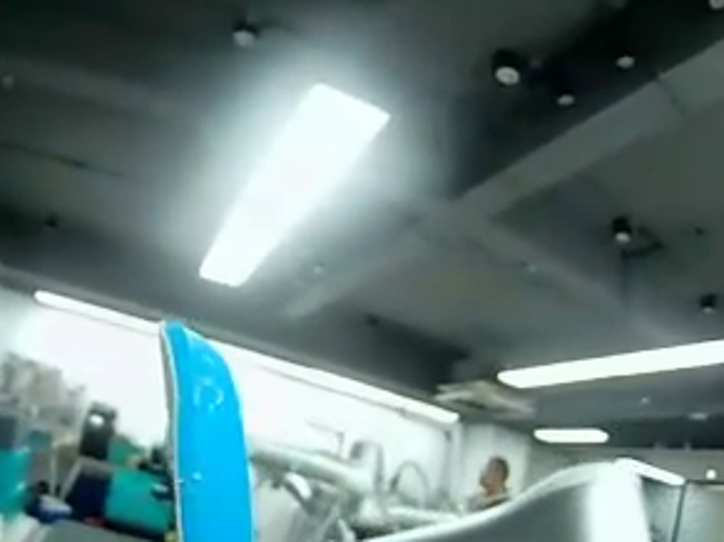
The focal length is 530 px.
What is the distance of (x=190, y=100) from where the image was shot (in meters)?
2.65

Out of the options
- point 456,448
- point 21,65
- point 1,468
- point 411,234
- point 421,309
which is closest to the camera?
point 1,468

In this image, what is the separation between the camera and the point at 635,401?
570.8 centimetres

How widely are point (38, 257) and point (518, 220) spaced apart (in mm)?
5063

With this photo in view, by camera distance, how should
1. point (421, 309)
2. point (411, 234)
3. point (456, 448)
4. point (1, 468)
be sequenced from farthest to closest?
point (456, 448) → point (421, 309) → point (411, 234) → point (1, 468)

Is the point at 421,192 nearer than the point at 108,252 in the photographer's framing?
Yes

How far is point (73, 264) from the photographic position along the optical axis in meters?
5.41

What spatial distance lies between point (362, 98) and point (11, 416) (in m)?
1.68

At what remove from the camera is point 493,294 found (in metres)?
4.86

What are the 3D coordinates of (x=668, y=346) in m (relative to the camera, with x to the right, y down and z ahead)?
(2.188, 0.388, 3.236)

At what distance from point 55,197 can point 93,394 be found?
2.48 meters

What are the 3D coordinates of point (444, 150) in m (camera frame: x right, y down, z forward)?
(0.537, -0.764, 3.251)

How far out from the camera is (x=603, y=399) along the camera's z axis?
594.3 centimetres

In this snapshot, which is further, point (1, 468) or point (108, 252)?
point (108, 252)

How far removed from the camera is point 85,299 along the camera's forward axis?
5.43 metres

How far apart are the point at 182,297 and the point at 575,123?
15.769 feet

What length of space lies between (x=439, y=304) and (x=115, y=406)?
12.950ft

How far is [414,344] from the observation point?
672.1 centimetres

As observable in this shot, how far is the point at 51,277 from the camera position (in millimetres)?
5272

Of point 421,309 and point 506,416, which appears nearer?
point 421,309

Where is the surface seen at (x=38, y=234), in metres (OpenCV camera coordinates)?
(-3.687, -0.568, 5.310)

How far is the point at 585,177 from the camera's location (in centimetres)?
319.0

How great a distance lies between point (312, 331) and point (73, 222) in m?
3.06
